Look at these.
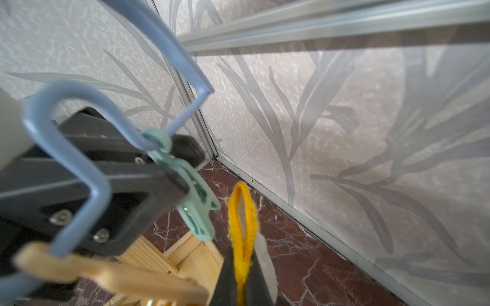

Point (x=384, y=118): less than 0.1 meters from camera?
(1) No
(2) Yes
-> (1) No
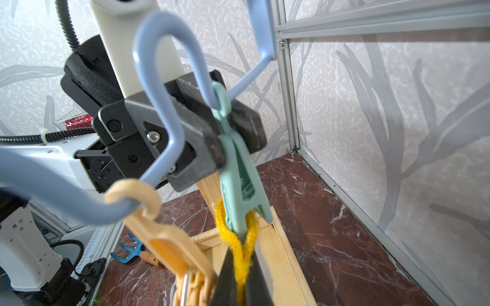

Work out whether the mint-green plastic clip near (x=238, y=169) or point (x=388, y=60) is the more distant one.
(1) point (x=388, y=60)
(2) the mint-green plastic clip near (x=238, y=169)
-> (1) point (x=388, y=60)
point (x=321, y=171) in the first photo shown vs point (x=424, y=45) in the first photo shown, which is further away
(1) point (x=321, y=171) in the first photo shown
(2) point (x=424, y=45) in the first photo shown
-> (1) point (x=321, y=171) in the first photo shown
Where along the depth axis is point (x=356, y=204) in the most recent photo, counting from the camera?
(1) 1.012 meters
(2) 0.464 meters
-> (2) 0.464 meters
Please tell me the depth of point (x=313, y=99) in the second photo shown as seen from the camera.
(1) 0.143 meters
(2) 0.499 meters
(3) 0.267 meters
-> (2) 0.499 meters
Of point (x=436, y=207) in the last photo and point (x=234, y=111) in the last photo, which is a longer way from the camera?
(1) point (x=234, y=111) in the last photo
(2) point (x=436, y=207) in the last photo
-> (2) point (x=436, y=207) in the last photo
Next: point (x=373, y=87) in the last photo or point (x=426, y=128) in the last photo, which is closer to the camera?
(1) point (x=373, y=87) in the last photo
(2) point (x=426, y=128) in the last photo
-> (2) point (x=426, y=128) in the last photo
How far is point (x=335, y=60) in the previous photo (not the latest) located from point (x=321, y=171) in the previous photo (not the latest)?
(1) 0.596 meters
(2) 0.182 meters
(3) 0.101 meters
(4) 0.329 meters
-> (2) 0.182 meters
